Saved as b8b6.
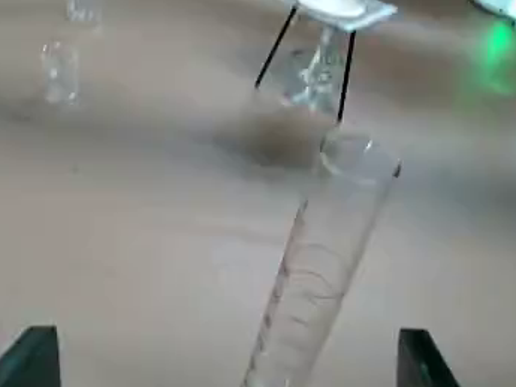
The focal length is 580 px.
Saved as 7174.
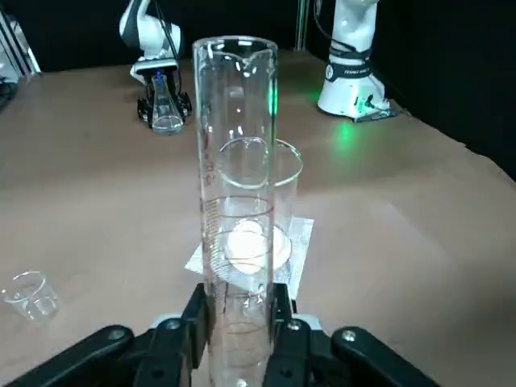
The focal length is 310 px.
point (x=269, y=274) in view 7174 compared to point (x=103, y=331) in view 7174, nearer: point (x=103, y=331) in view 7174
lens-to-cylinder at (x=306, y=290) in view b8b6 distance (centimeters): 24
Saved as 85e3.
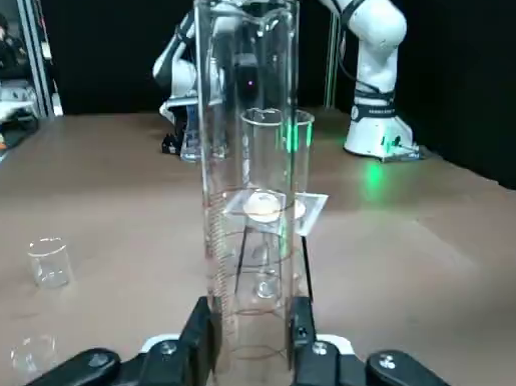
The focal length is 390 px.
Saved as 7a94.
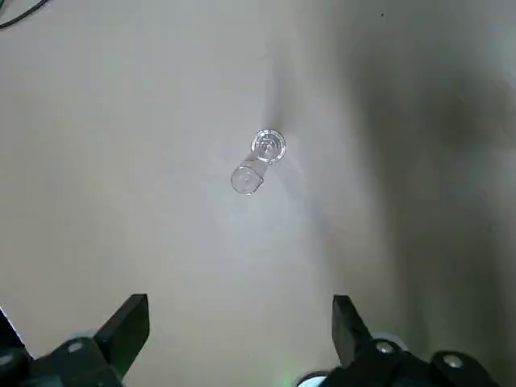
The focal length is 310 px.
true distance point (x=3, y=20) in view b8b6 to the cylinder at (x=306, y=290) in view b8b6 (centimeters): 65
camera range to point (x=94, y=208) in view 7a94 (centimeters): 62
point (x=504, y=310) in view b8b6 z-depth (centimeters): 51
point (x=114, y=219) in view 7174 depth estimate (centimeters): 60
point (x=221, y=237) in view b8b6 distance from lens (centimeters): 51
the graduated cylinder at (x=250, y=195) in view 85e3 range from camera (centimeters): 12
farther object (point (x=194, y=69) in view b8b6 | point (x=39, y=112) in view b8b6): point (x=194, y=69) in view b8b6
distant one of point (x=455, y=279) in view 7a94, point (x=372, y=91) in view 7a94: point (x=455, y=279) in view 7a94
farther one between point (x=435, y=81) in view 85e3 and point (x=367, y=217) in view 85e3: point (x=435, y=81) in view 85e3
